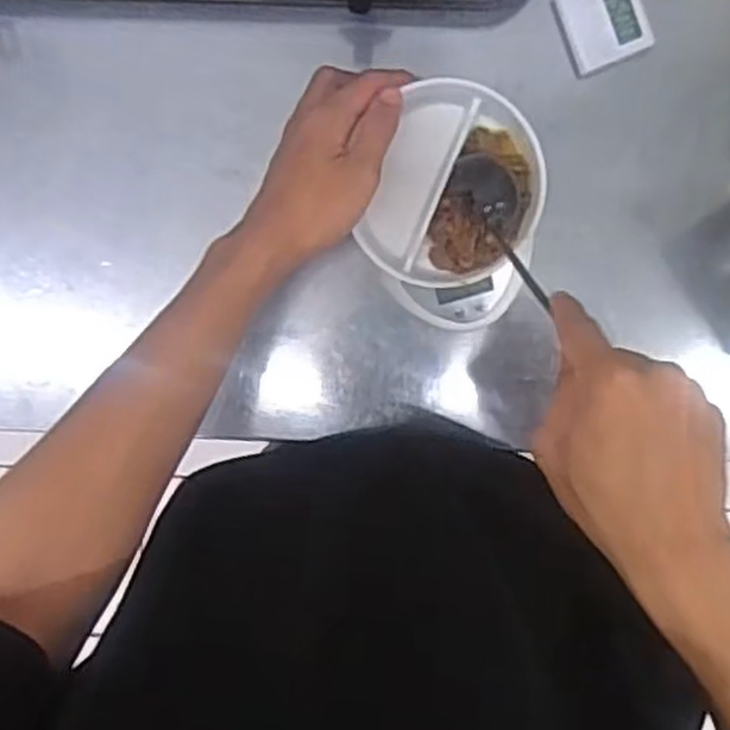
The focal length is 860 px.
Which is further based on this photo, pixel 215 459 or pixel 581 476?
pixel 215 459

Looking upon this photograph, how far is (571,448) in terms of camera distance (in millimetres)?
416

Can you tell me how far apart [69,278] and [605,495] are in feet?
1.37

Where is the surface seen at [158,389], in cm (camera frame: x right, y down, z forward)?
(-10.8, 1.3, 44.4)

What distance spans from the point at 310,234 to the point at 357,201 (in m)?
0.04

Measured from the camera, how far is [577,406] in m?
0.42

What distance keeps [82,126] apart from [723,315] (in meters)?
0.50

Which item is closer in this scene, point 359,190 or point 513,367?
point 359,190

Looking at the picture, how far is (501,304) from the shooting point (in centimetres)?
61.2

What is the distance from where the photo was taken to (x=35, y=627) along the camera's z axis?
0.37 metres

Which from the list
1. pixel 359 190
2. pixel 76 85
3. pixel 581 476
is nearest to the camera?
pixel 581 476

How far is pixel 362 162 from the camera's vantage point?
52.9 centimetres

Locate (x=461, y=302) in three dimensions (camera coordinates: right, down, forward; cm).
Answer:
(6.7, -4.3, 61.3)

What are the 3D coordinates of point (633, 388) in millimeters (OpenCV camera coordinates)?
(123, 11, 404)

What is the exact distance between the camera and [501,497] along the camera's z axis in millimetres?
500

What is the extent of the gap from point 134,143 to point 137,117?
0.059ft

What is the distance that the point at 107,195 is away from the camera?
0.62 metres

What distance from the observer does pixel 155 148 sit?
0.62m

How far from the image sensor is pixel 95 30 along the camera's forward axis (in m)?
0.59

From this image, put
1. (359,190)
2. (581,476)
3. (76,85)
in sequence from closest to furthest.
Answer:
(581,476) → (359,190) → (76,85)

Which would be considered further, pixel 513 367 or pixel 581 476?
pixel 513 367

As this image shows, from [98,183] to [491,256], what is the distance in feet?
0.94

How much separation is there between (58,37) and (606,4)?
0.37 metres
